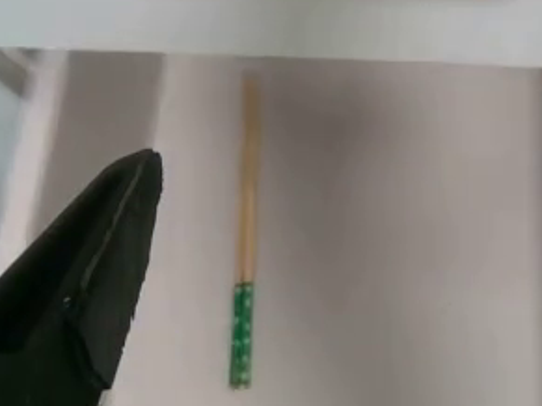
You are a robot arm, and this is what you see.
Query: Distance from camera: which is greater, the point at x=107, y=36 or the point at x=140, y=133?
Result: The point at x=140, y=133.
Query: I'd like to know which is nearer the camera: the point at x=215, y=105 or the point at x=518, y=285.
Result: The point at x=518, y=285.
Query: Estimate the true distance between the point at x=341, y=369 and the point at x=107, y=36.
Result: 26 cm.
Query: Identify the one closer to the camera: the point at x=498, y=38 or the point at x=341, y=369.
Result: The point at x=498, y=38.
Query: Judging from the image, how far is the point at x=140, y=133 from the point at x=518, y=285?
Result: 27 cm.
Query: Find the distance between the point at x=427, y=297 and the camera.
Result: 40 cm.
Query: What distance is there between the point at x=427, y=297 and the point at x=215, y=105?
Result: 20 cm.
